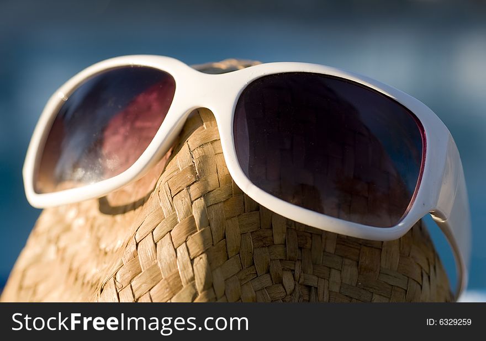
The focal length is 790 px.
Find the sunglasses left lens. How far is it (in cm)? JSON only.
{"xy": [103, 127], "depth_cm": 27.6}
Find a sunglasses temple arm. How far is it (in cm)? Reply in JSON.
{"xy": [455, 214], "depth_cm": 26.6}
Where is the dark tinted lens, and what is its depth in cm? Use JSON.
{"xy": [329, 145], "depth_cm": 24.2}
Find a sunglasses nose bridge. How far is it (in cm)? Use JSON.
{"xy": [212, 91], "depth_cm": 25.4}
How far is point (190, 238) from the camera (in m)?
0.230
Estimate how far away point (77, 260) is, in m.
0.281
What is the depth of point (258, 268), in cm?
24.0
